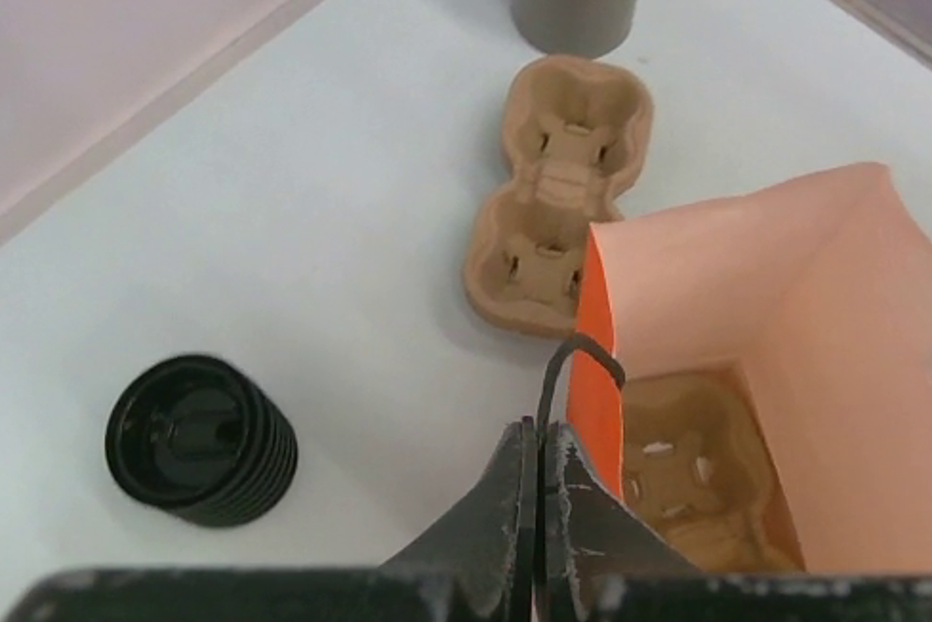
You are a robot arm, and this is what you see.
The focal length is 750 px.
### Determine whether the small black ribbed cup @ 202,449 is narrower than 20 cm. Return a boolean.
true

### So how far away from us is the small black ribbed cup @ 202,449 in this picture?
Looks like 43.0 cm.

